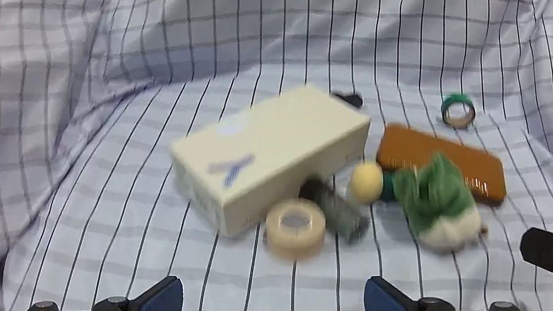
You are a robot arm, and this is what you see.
Which direction, right or left, gets the beige tape roll over to the cloth at 74,56?
Answer: Left
If the gripper fingers can only open to 1 inch, is the beige tape roll too wide to fit between them? (yes/no)
Answer: Yes
Which vertical direction in the frame gets the cloth at 74,56 over to the beige tape roll?
Answer: Down
